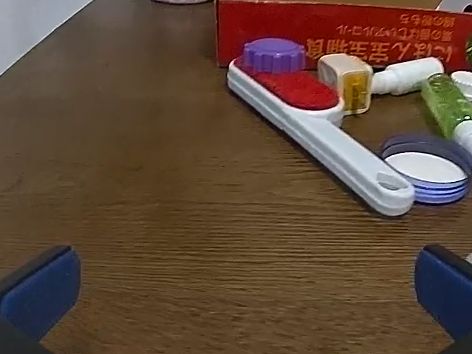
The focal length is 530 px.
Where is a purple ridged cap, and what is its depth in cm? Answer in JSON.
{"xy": [269, 55], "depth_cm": 42.3}
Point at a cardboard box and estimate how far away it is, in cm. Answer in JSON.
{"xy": [378, 17], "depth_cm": 49.0}
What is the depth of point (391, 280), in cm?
25.5
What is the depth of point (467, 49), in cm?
50.4
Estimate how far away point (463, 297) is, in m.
0.109
